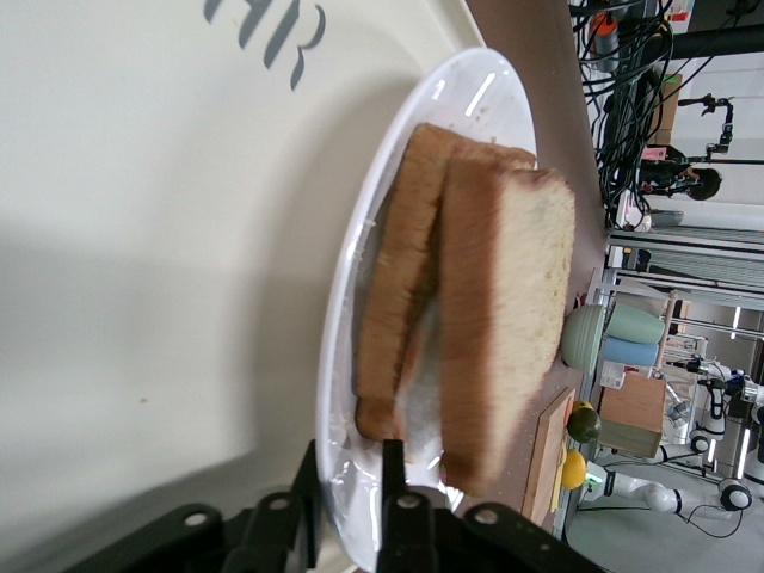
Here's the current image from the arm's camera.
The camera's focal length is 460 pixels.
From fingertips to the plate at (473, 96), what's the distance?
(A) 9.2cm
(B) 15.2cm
B
